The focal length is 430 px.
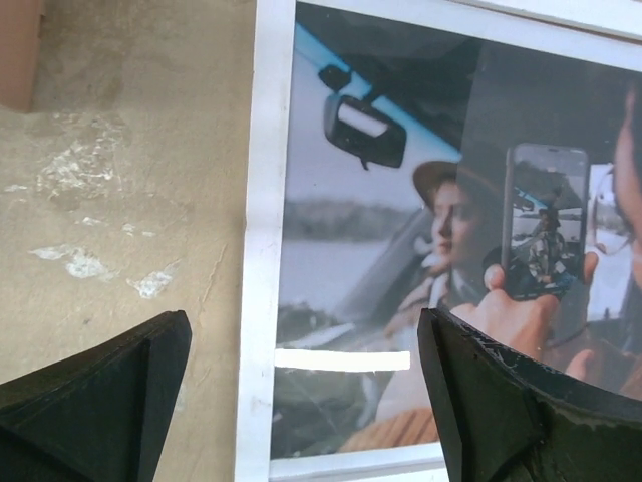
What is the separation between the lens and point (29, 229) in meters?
0.22

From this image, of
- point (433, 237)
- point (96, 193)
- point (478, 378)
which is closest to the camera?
point (478, 378)

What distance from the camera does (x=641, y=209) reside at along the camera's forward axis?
32.1cm

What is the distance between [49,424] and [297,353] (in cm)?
20.2

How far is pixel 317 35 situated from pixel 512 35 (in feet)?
0.42

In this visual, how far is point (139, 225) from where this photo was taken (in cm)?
23.7

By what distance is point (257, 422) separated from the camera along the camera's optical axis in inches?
10.55

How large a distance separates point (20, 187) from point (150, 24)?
0.11m

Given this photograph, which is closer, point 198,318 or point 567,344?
point 198,318

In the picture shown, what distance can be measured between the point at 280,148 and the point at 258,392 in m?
0.15

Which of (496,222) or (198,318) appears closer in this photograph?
(198,318)

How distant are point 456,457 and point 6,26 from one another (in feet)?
0.77

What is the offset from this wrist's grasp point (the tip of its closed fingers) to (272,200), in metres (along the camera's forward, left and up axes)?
(0.104, 0.023, 0.050)

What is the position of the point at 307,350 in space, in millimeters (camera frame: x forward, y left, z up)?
(272, 8, -69)

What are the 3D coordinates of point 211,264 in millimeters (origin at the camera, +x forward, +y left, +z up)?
(250, 63, -14)

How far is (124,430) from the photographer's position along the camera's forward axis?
0.10m

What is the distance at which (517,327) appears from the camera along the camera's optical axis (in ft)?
1.00

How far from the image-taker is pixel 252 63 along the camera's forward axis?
241mm

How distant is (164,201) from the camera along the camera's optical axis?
0.24 metres

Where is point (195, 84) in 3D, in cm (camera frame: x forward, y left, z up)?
(23.5, 6.8, 8.5)

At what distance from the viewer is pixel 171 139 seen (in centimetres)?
23.5

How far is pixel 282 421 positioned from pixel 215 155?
16.9cm

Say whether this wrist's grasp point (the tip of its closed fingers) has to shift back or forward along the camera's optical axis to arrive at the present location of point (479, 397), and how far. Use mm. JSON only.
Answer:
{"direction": "back", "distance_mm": 48}

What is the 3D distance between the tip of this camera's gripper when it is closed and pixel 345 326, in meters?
0.13

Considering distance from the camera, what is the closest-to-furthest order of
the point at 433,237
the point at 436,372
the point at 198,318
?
the point at 436,372
the point at 198,318
the point at 433,237

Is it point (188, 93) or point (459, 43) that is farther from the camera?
point (459, 43)

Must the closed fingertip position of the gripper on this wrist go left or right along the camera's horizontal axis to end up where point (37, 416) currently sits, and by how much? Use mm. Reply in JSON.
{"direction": "left", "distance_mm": 42}
